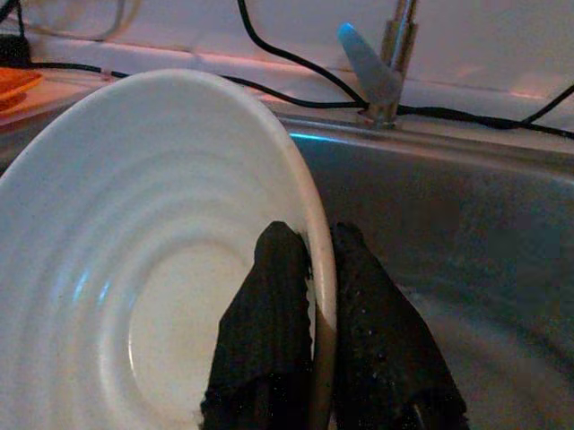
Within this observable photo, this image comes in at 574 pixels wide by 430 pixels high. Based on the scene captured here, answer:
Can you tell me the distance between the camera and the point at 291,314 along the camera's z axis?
0.063 meters

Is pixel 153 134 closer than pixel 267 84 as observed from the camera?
Yes

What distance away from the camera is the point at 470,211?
1.053 ft

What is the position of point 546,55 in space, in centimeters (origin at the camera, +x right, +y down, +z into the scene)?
(25.6, -15.4, 34.9)

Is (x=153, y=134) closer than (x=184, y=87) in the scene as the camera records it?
No

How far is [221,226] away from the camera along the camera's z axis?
13.4 cm

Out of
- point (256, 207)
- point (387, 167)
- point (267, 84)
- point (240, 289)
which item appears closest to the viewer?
point (240, 289)

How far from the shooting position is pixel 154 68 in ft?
1.318

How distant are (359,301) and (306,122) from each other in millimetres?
289

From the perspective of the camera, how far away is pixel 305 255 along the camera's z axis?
79mm

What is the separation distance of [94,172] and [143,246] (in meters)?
0.037

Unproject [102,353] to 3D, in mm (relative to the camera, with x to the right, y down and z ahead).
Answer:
(-74, 57, 144)

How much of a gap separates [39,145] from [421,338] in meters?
0.152

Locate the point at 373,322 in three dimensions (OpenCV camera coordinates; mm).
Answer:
(15, 19, 62)

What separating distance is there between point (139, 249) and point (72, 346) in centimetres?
4.7

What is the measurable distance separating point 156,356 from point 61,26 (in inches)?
16.96

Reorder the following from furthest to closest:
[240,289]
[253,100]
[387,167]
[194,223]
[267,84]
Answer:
[267,84] → [387,167] → [194,223] → [253,100] → [240,289]

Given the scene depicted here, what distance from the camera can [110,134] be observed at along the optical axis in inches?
5.55

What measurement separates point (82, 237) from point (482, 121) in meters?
0.375

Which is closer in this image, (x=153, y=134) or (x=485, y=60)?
(x=153, y=134)

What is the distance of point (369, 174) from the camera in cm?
32.8

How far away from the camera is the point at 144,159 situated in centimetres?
14.4

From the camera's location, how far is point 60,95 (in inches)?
13.08
